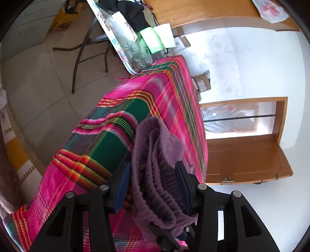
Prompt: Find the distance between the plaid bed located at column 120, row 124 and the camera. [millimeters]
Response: About 141 mm from the camera.

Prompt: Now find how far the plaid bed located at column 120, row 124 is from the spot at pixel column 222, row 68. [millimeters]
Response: Roughly 1515 mm in a straight line.

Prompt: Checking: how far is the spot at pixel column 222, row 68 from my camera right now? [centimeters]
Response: Roughly 111.9 cm from the viewpoint.

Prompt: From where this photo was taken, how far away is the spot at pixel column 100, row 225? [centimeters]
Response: 4.3 cm, roughly.

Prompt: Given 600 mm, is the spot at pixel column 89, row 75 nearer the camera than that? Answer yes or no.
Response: no

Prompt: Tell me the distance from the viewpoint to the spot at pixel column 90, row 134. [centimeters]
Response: 15.4 cm.

